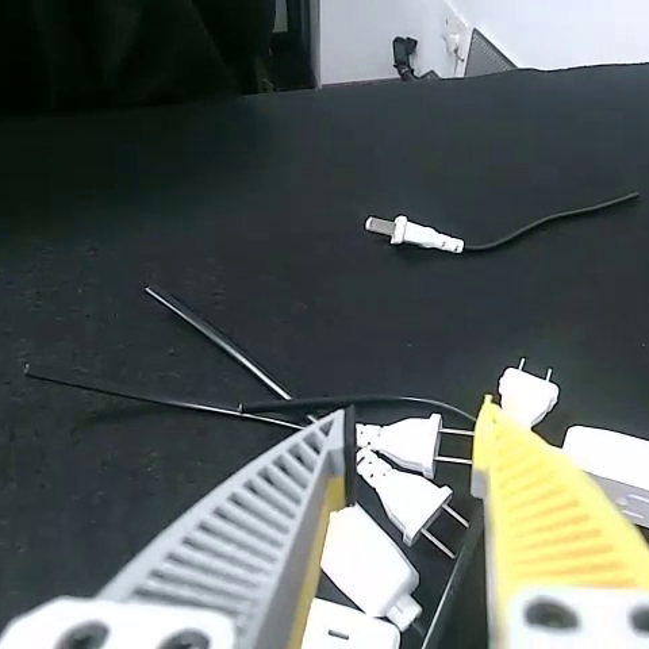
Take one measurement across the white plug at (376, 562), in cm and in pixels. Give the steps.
True size ~ 2.3 cm
Opposite edges: (345, 594), (394, 545)
Apparent size = sqrt((394 - 345)**2 + (594 - 545)**2) = 69 px
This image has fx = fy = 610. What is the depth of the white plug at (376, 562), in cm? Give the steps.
Distance from the camera = focal length * true size / apparent size = 610 * 2.3 / 69 = 20.3 cm
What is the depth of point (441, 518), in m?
0.235
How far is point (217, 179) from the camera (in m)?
0.364
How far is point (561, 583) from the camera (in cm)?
8.0
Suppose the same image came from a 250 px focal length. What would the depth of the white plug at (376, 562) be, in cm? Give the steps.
Distance from the camera = focal length * true size / apparent size = 250 * 2.3 / 69 = 8.3 cm
